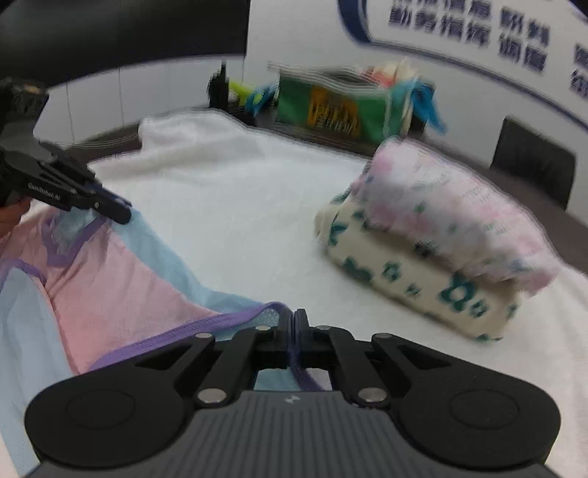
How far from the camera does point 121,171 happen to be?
34.5 centimetres

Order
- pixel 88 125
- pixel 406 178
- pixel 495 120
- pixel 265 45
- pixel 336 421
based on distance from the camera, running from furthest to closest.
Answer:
pixel 265 45
pixel 495 120
pixel 88 125
pixel 406 178
pixel 336 421

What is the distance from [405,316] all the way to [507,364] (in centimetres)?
10.5

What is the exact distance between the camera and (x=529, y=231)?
5.69 inches

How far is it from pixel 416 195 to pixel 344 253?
7.8 centimetres

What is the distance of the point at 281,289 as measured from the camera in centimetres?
21.4

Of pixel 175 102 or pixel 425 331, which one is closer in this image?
pixel 425 331

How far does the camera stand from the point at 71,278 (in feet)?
0.620

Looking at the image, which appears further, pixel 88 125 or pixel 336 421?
pixel 88 125

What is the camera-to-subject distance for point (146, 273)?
20.0 centimetres

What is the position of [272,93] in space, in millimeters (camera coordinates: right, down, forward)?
(-59, -423, 654)

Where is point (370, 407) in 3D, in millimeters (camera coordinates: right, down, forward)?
(17, 34, 51)

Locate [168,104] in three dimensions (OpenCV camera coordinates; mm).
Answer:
(-980, -1134, 1769)

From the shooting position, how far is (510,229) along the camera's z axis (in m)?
0.140

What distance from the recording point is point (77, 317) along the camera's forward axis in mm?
163

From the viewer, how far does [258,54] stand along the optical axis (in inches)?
83.45

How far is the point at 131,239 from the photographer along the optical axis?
0.229 meters

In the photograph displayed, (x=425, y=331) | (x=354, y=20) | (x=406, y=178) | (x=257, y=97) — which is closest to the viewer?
(x=406, y=178)

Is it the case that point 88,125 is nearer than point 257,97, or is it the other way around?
point 257,97

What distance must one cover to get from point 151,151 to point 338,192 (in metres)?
0.289

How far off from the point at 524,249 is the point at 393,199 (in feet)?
0.319

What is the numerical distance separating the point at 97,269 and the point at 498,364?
1.146 feet

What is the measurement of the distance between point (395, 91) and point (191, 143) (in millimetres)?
406
